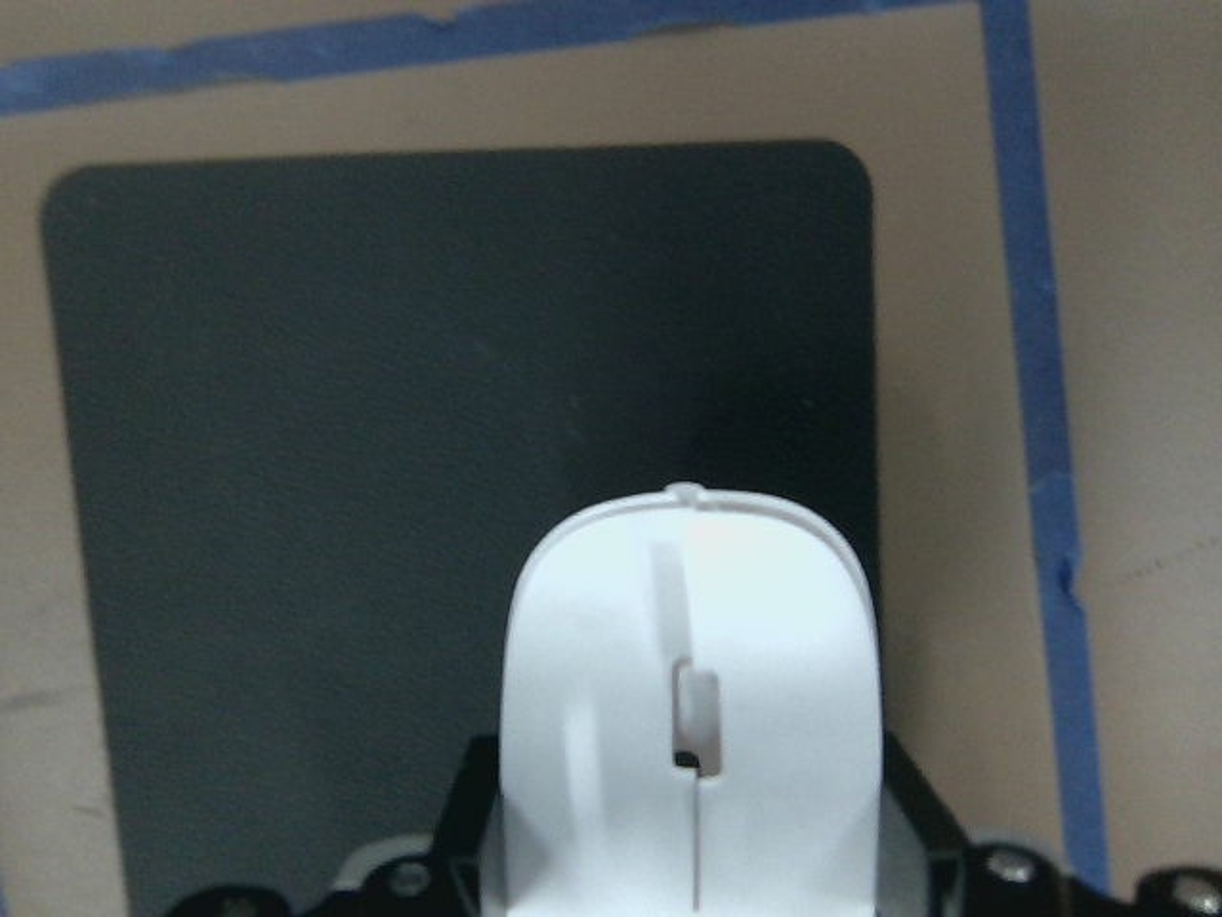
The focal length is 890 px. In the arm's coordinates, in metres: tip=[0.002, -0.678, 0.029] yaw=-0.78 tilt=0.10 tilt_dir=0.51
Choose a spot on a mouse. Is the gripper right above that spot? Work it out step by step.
Mouse: pixel (690, 707)
Where the gripper would land: (680, 778)
Offset right in the picture: about -0.001 m
Offset up in the picture: about 0.022 m
Picture right, in the arm's axes = (cos(yaw), sin(yaw)) = (cos(-0.78), sin(-0.78)) = (0.711, -0.703)
Picture up, in the arm's axes = (-sin(yaw), cos(yaw)) = (0.703, 0.711)
Move = offset right * picture right + offset up * picture up = -0.001 * (0.711, -0.703) + 0.022 * (0.703, 0.711) = (0.015, 0.016) m
Target = tip + move = (0.002, -0.678) + (0.015, 0.016) = (0.017, -0.662) m
Distance to move = sqrt(0.015^2 + 0.016^2) = 0.022 m
Lined up (within 0.02 m)? 0.022 >= 0.02, so no
